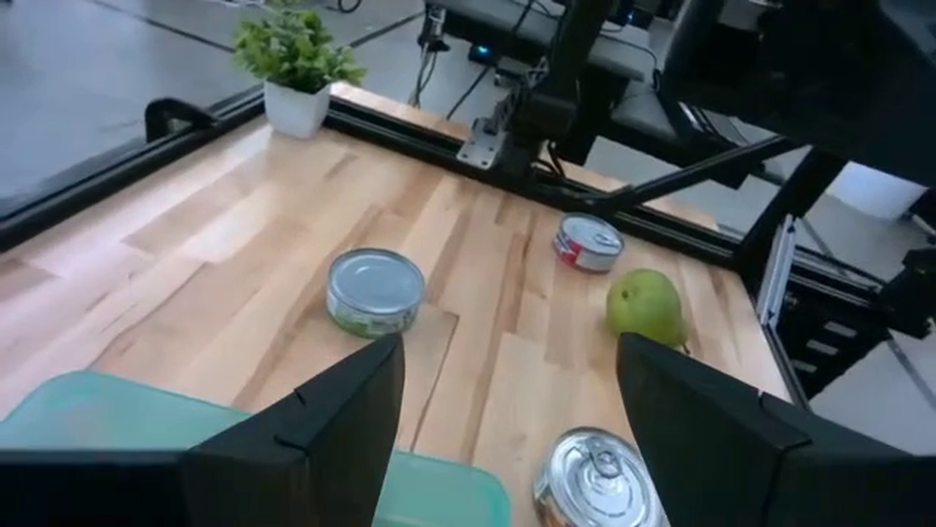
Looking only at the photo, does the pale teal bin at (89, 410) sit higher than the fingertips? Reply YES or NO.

NO.

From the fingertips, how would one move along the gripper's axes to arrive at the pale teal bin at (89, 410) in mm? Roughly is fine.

220 mm to the left, 106 mm down, 117 mm forward.

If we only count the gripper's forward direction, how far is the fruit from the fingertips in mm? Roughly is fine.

~327 mm.

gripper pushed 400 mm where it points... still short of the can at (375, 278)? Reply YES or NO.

NO.

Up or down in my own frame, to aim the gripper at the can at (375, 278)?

Down.

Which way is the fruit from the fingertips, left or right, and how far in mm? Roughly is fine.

158 mm to the right.

